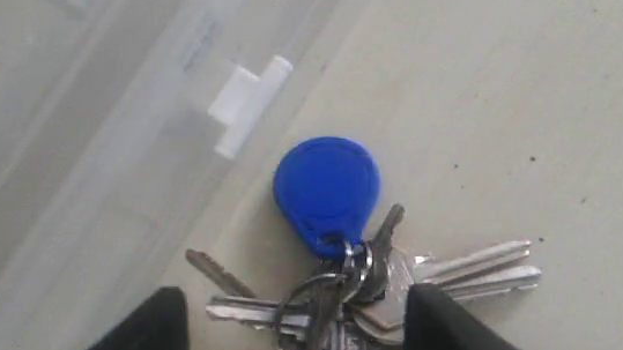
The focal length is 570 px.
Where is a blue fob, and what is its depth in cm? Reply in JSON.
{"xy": [327, 193], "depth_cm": 15.7}
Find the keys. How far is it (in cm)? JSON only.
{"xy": [361, 297], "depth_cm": 15.9}
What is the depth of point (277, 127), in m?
0.18
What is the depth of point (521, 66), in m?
0.17
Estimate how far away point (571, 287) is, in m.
0.16
